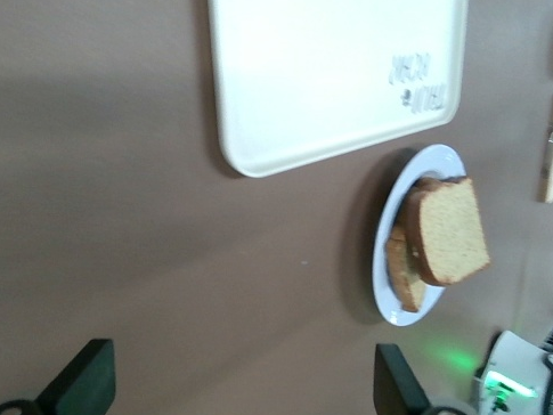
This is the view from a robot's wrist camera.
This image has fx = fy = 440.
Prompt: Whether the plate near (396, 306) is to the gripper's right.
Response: Yes.

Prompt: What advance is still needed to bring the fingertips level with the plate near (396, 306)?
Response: 33.6 cm.

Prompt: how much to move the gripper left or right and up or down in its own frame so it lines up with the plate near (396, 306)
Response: Right 15.2 cm, down 9.1 cm.

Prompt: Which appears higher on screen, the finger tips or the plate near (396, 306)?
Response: The plate near (396, 306).

